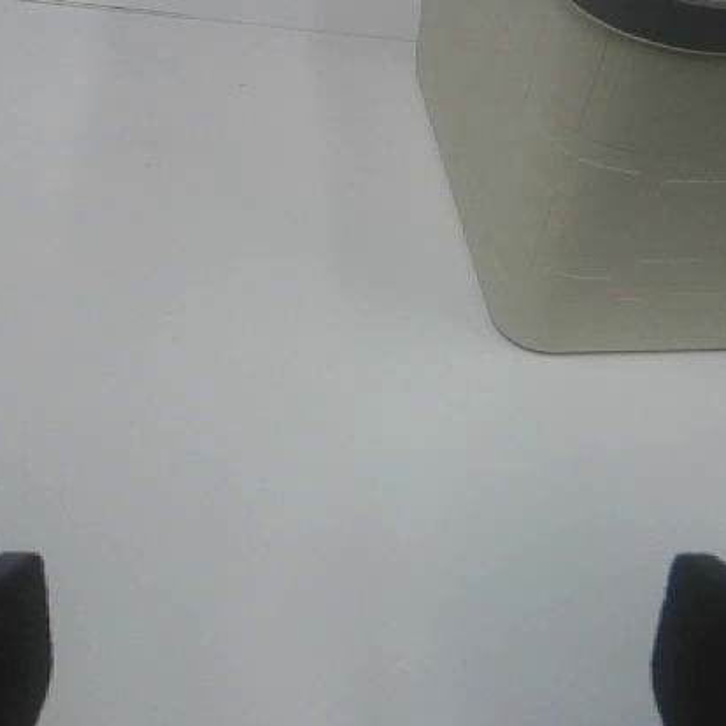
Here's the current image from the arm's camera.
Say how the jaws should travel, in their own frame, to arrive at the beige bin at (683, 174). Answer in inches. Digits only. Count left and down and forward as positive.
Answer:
[-5.7, -0.9, +11.0]
